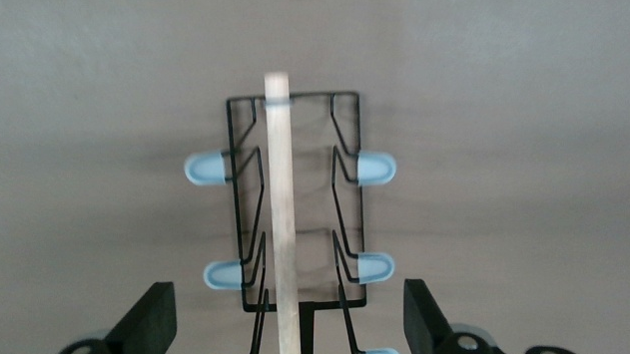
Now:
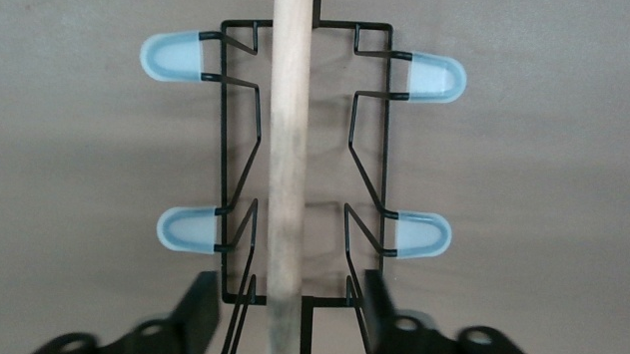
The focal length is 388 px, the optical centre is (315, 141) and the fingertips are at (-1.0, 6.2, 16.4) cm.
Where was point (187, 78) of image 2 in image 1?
[216, 182]
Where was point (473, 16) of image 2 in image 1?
[422, 78]
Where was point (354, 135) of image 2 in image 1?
[336, 177]
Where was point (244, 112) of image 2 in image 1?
[249, 165]
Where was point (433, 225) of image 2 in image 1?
[382, 261]
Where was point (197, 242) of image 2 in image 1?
[229, 283]
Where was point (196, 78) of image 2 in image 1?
[221, 182]
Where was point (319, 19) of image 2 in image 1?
[302, 93]
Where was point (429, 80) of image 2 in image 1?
[371, 169]
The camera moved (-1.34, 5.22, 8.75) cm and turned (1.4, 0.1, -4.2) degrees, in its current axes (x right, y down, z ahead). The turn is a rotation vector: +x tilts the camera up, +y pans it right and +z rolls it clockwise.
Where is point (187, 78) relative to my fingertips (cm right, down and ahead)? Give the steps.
Match in image 1: (216, 182)
Lens distortion: small
With the camera's turn undone = (216, 182) rotated by (-1.4, -0.1, 4.2) degrees = (212, 184)
Parallax in y = 184 - 78 = 106 px
Pixels from centre = 184 - 141 = 43 px
Depth = (focal length * move down - pixels from centre * move ahead) / parallax = (388 * 5.22 - 43 * 8.75) / 106 = (2025.36 - 376.25) / 106 = 1649.11 / 106 = 15.6 cm
Right of the camera = (x - centre x) * depth / focal length = (187 - 315) * 15.6 / 388 = -5.1 cm
Down from the camera = (y - centre y) * depth / focal length = (78 - 141) * 15.6 / 388 = -2.5 cm
Offset = (right, down, depth) - fingertips = (-5.1, -2.5, 15.6) - (-1.0, 6.2, 16.4) = (-4.1, -8.7, -0.8) cm
Between the fingers? no
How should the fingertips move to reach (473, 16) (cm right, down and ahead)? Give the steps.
Match in image 1: (422, 78)
Lens distortion: small
With the camera's turn undone = (422, 78) rotated by (-1.4, -0.1, 4.2) degrees = (425, 96)
Parallax in y = 96 - 16 = 80 px
Pixels from centre = 96 - 141 = -45 px
Depth = (focal length * move down - pixels from centre * move ahead) / parallax = (388 * 5.22 - (-45) * 8.75) / 80 = (2025.36 - (-393.75)) / 80 = 2419.11 / 80 = 30.2 cm
Right of the camera ~ 12.4 cm
Down from the camera ~ -9.9 cm
Offset = (right, down, depth) - fingertips = (12.4, -9.9, 30.2) - (-1.0, 6.2, 16.4) = (13.4, -16.1, 13.8) cm
Between the fingers? no
